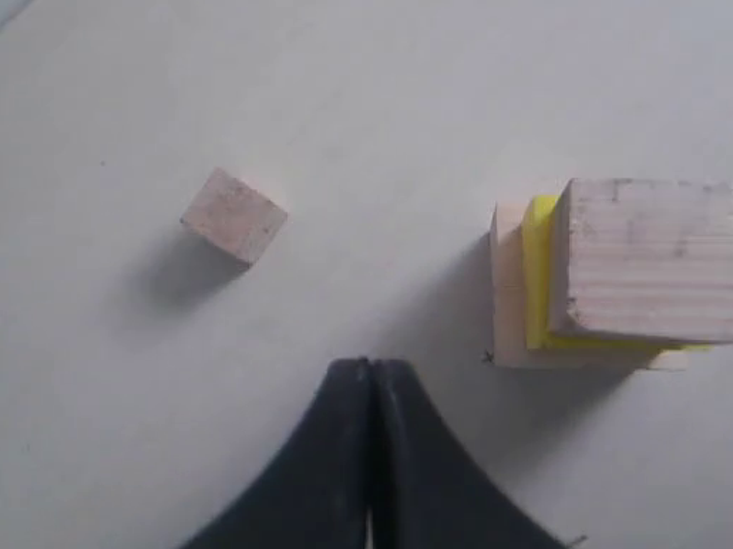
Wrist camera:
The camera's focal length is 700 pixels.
### For this image, determine the depth of the spot at (16, 433).
43.2 cm

### Estimate, in the real 3D scene, the distance from the spot at (429, 151) to the spot at (424, 121).
1.9 cm

### how far away is the spot at (101, 150) from the spot at (528, 39)
27.7 cm

### how far apart the spot at (93, 60) and the spot at (295, 383)
24.8 cm

### Estimate depth: the spot at (295, 383).
41.4 cm

### Guess how far the spot at (429, 151) is from the lens.
41.9 cm

